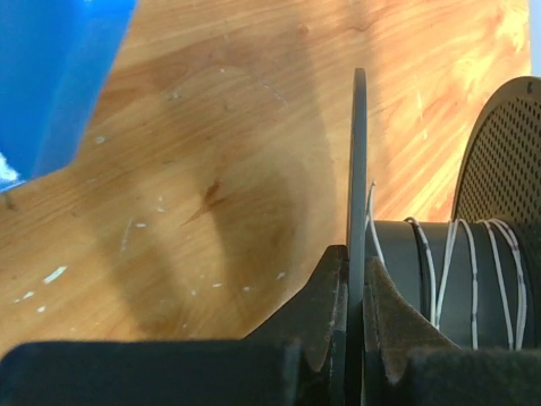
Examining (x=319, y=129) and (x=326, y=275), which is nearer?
(x=326, y=275)

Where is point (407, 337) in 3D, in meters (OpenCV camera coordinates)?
(0.023, 0.023, 0.081)

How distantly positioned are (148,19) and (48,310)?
122 millimetres

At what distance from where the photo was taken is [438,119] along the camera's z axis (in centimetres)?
41.2

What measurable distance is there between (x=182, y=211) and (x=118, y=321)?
5.5 cm

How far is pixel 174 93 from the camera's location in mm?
228

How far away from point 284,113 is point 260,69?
0.029 metres

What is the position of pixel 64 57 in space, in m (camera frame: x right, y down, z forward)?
(-0.035, -0.025, 0.091)

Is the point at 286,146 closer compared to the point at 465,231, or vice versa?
the point at 465,231

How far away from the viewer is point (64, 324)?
0.207 metres

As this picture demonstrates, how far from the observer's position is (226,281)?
0.864ft

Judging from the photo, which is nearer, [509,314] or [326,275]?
[326,275]

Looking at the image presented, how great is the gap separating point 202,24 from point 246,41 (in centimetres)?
2.7

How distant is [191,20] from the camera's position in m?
0.229

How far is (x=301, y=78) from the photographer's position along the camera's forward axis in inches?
11.15

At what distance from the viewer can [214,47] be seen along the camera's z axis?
23.9 centimetres

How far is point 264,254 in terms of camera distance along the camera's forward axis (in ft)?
0.922

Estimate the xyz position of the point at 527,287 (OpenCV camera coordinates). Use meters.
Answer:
(0.089, 0.029, 0.157)

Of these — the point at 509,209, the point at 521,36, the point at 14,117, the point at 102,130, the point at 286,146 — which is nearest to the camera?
the point at 14,117

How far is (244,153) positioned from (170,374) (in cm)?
22.9

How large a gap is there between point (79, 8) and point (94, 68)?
0.059 ft

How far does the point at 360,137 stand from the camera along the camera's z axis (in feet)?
0.437

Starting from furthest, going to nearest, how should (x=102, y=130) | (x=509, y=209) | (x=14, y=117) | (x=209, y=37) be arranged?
(x=209, y=37), (x=102, y=130), (x=509, y=209), (x=14, y=117)
